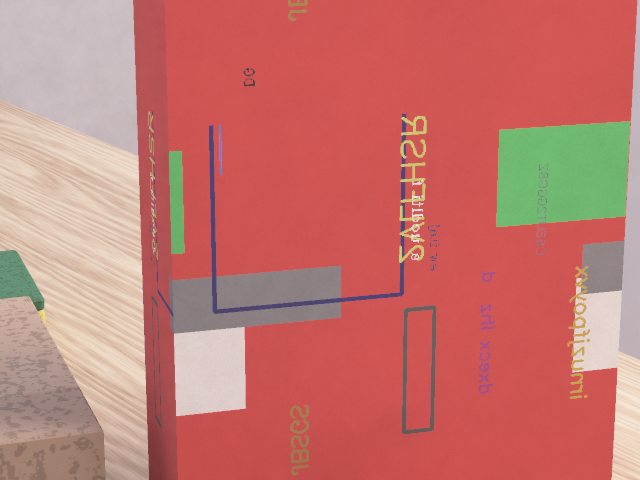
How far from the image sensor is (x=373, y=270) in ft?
1.913

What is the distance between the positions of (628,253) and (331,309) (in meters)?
1.624

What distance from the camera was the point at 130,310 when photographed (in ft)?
2.829

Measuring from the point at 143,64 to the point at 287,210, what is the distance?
76mm

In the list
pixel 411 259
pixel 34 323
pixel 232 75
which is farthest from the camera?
pixel 34 323

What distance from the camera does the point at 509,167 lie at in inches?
23.12

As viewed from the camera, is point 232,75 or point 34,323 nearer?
point 232,75

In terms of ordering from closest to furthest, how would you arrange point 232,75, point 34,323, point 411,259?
point 232,75 < point 411,259 < point 34,323

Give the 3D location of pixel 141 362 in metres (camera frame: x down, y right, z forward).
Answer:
(0.059, -0.087, 0.787)

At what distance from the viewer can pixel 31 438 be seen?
577mm

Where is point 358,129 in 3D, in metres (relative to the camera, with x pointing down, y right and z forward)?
(-0.039, 0.013, 0.567)

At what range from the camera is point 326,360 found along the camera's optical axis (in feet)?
1.928

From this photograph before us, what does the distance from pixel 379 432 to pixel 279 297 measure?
6.8 cm

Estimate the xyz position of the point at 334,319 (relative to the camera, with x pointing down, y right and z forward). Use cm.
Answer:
(2.9, 0.5, 58.4)

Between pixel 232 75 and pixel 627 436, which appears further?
pixel 627 436

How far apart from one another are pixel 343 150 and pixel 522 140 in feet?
0.222

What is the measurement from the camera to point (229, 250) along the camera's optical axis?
0.566 metres

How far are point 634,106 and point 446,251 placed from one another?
156.5 centimetres

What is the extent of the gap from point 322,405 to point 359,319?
0.114 ft

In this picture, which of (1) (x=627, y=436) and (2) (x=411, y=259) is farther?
(1) (x=627, y=436)

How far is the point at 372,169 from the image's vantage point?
57.2 cm

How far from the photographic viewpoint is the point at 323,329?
0.584m

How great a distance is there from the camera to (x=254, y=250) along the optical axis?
0.568 meters
